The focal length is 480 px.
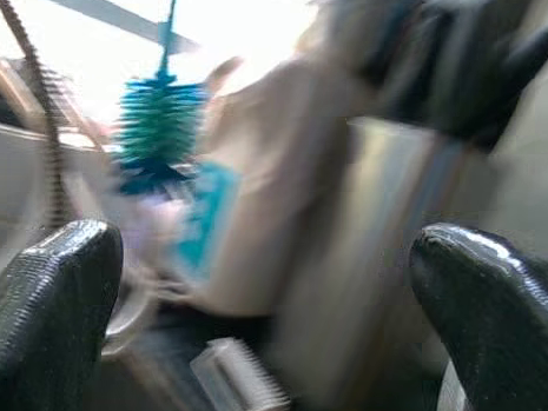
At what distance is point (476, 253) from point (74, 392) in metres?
0.071

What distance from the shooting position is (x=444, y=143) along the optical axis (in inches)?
13.25

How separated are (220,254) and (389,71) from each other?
210 millimetres

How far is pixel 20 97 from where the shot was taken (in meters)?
0.307

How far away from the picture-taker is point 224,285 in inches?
16.03

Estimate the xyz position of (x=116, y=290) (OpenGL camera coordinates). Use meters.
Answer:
(-0.034, -0.018, -0.097)

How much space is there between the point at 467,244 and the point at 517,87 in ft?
1.100

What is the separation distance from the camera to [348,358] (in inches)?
14.04

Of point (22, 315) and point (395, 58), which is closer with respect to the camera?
point (22, 315)

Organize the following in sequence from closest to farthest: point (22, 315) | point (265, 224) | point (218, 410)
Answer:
point (22, 315) → point (218, 410) → point (265, 224)

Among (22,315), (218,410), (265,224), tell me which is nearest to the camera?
(22,315)

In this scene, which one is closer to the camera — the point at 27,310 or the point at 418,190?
the point at 27,310

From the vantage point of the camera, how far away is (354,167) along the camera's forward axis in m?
0.380

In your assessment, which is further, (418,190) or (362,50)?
(362,50)

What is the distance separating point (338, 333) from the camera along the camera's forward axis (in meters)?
0.362

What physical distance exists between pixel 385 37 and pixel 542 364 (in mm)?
367

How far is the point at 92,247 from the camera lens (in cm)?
8.2

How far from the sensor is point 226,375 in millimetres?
352

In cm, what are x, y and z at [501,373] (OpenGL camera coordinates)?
(3.5, -2.6, -7.4)

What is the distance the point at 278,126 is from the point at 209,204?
105mm

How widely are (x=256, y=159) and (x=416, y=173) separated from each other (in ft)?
0.421

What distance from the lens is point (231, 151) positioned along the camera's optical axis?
419 millimetres

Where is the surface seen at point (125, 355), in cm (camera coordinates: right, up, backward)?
(-12.5, -12.5, -37.9)
